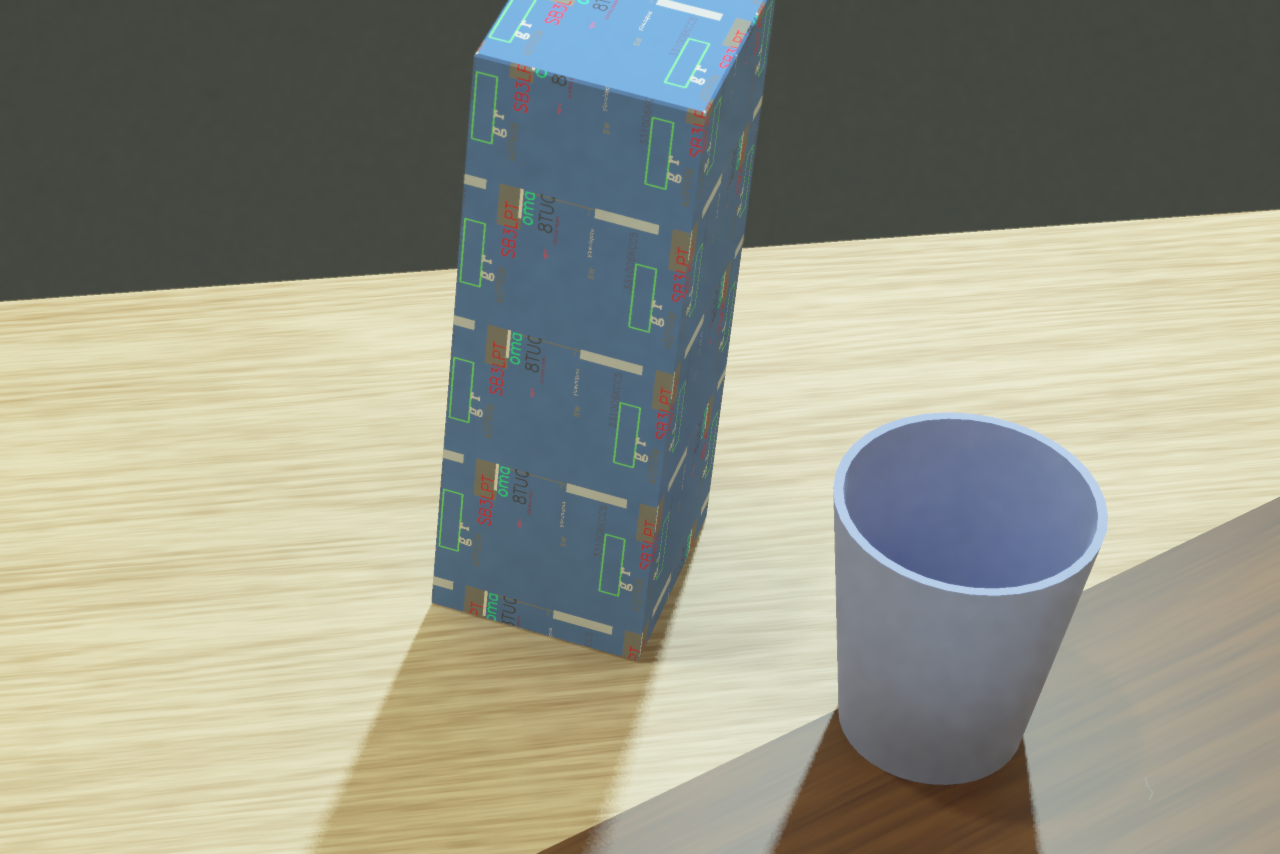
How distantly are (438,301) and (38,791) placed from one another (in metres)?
0.27

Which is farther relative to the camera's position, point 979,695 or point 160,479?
point 160,479

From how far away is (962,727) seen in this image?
1286 millimetres

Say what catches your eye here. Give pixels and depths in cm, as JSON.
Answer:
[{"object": "box", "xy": [594, 307], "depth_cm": 125.5}]

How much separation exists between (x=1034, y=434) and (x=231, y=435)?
277 millimetres

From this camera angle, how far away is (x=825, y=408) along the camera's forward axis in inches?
56.79

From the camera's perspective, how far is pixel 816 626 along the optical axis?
4.456 ft

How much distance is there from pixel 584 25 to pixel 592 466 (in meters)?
0.14

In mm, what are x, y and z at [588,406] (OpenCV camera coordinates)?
(-16, -6, 1279)

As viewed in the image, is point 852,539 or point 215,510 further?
point 215,510

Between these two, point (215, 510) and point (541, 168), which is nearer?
point (541, 168)

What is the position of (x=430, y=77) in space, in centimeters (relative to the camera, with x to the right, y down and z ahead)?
(-15.0, -24.9, 302.6)

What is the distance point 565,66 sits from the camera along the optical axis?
1212mm

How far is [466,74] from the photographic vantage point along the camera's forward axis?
303.2cm

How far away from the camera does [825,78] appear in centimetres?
306.8

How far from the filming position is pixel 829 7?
313.8 cm

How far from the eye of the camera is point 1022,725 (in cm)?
130.5

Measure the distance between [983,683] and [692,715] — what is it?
3.99 inches
